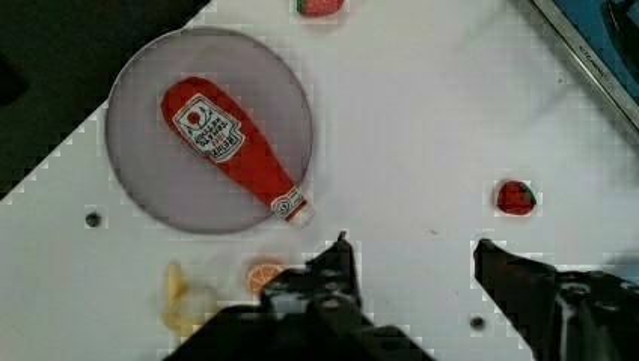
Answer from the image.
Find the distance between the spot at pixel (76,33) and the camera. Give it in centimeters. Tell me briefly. From the lens, the spot at pixel (76,33) is about 119.7 cm away.
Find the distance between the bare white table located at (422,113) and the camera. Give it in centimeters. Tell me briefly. From the lens, the bare white table located at (422,113) is about 57.7 cm away.
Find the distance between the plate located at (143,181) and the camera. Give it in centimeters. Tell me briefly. From the lens, the plate located at (143,181) is about 55.2 cm away.
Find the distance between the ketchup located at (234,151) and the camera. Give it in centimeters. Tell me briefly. From the lens, the ketchup located at (234,151) is about 51.2 cm away.
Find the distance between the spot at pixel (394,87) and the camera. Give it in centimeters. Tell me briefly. From the lens, the spot at pixel (394,87) is about 57.5 cm away.
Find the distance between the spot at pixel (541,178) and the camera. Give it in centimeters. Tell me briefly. From the lens, the spot at pixel (541,178) is about 58.1 cm away.
